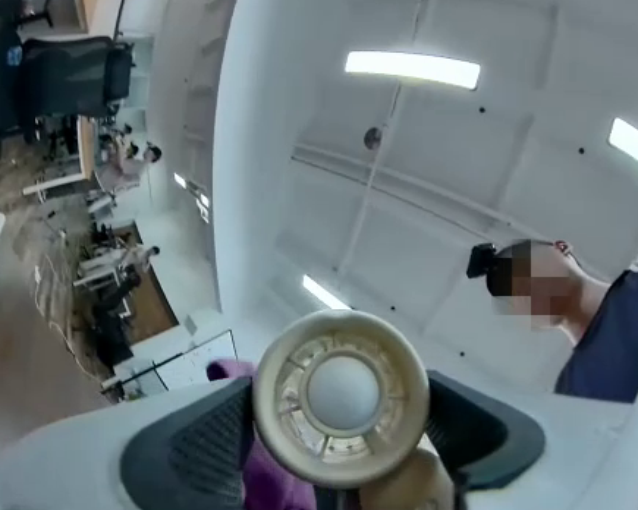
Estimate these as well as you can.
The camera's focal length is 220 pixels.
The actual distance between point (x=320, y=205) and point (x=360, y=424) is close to 335 centimeters.
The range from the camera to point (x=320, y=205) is 332 centimeters.
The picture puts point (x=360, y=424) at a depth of 7 centimeters.
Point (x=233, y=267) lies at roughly 350 centimeters from the camera.
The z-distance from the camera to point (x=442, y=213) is 221 centimeters.
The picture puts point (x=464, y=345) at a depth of 230 centimeters.
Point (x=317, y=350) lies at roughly 9 centimeters from the camera.
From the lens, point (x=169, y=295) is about 380 centimeters away.
